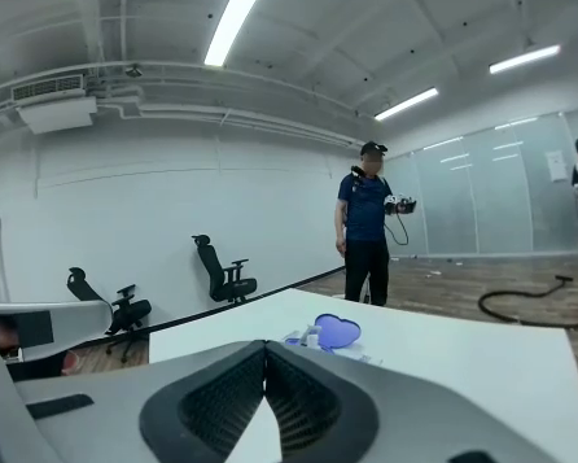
What's the depth of the spot at pixel x=125, y=330 in this frame (m)? Answer: 1.48
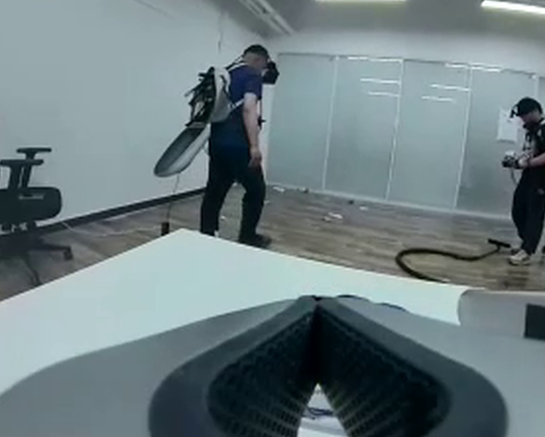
What's the depth of the spot at pixel x=150, y=272 in this frame (m)? Answer: 0.48
